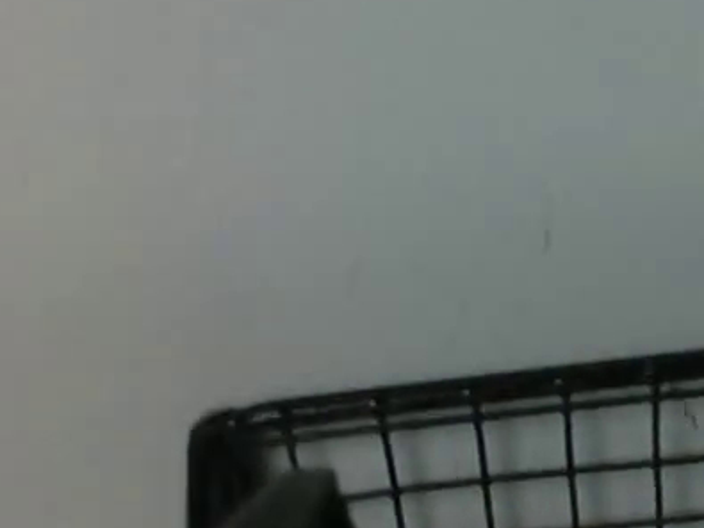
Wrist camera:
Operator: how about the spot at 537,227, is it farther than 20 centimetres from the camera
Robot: Yes
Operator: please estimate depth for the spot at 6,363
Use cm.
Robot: Looking through the camera, the spot at 6,363 is about 39.1 centimetres away.
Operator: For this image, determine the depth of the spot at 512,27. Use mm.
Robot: The z-distance from the camera to the spot at 512,27 is 336 millimetres.
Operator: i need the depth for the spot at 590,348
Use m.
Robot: Looking through the camera, the spot at 590,348 is about 0.383 metres away.
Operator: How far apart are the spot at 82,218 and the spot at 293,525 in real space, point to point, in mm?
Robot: The straight-line distance between the spot at 82,218 and the spot at 293,525 is 270 millimetres.
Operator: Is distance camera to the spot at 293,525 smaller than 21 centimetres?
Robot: Yes
